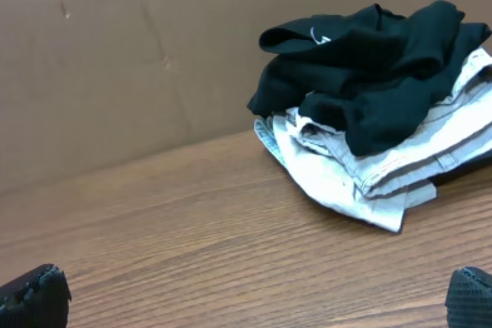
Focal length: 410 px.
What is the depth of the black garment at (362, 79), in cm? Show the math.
Actual size ≈ 20.6 cm
Opposite edges: (258, 86), (457, 74)
Size in the image = √((457 − 258)² + (86 − 74)²) = 199 px
Distance from the camera = focal length × actual size / size in the image = 410 × 20.6 / 199 = 42.4 cm
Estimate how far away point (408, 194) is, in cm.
36.6
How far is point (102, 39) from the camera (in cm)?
56.7
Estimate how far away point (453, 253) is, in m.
0.319
